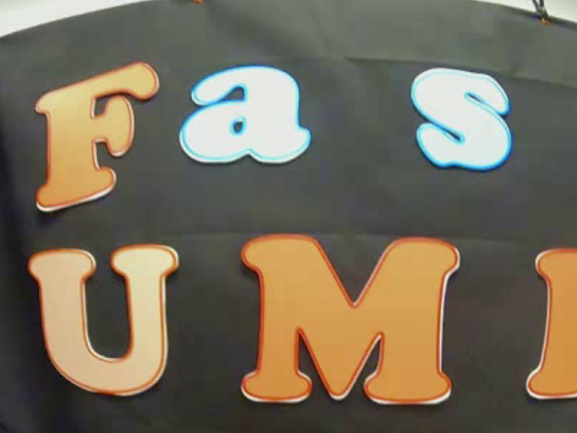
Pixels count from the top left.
depth reading for the spot at (260,269) = 30.3 in
depth of the spot at (335,111) = 32.9 in
distance camera to the spot at (121,388) = 30.0 in
